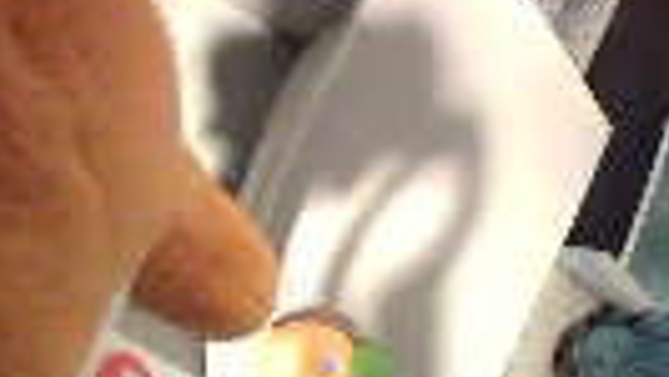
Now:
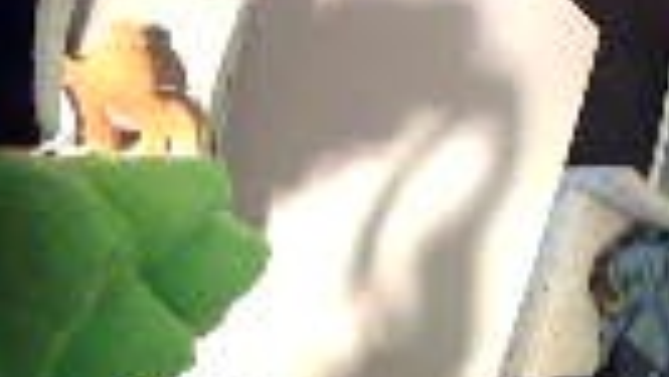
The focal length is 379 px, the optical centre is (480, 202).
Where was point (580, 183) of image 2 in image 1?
[559, 261]
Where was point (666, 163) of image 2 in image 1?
[638, 248]
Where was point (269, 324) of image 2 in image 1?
[258, 371]
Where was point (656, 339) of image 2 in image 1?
out of view
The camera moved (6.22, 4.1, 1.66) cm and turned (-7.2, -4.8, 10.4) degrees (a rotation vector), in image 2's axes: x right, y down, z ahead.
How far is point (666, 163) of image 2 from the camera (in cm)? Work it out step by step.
In image 1: (638, 248)
Lens distortion: too large to triangulate
Estimated depth ≈ 238.3 cm
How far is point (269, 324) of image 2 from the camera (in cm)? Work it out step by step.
In image 1: (258, 371)
Lens distortion: too large to triangulate
Estimated depth ≈ 39.8 cm
